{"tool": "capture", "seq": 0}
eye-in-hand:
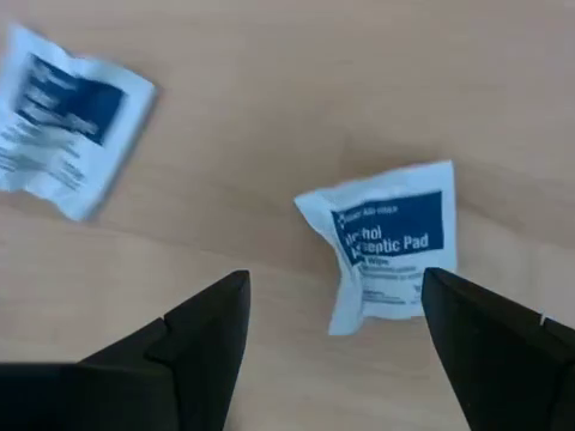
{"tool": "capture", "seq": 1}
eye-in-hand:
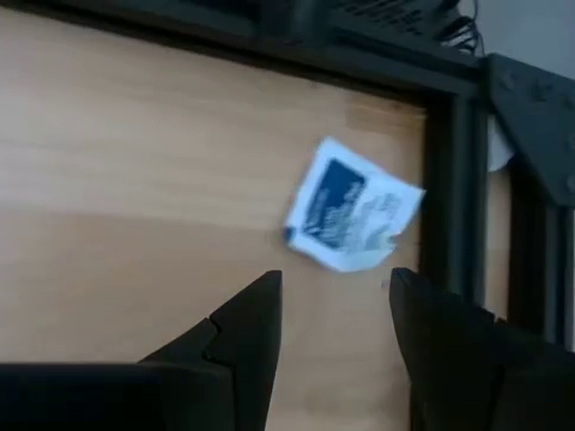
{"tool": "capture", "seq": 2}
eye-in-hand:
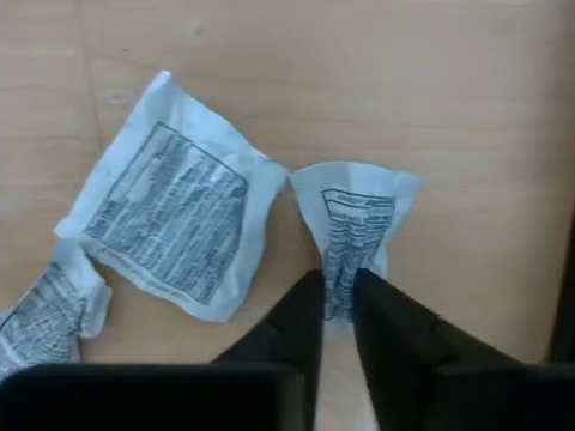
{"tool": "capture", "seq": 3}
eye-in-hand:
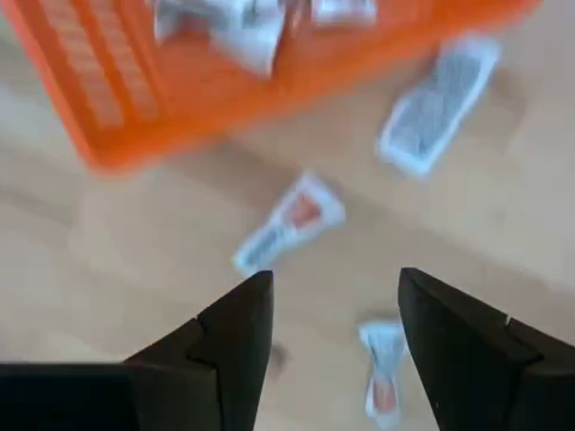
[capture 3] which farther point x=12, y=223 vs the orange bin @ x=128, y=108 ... point x=12, y=223
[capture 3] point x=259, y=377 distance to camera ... 8.5cm
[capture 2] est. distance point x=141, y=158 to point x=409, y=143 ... 6.9cm
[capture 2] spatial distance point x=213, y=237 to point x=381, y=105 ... 5.6cm
